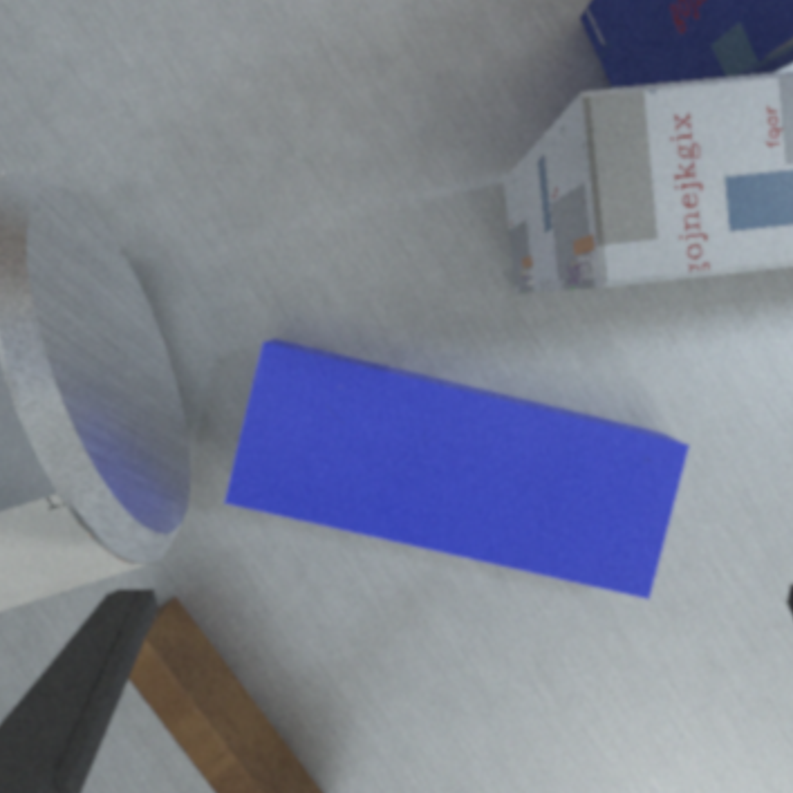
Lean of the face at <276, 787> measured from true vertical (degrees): 0
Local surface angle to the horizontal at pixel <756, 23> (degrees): 90
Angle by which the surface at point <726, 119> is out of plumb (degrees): 90
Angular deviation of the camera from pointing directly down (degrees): 6
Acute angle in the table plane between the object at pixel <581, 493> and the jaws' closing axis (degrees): 15
